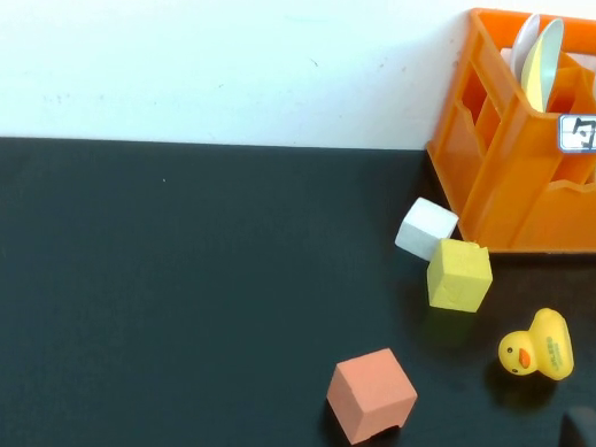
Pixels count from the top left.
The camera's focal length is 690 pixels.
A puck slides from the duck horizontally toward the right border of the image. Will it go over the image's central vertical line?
No
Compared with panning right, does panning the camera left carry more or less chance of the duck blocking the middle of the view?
Less
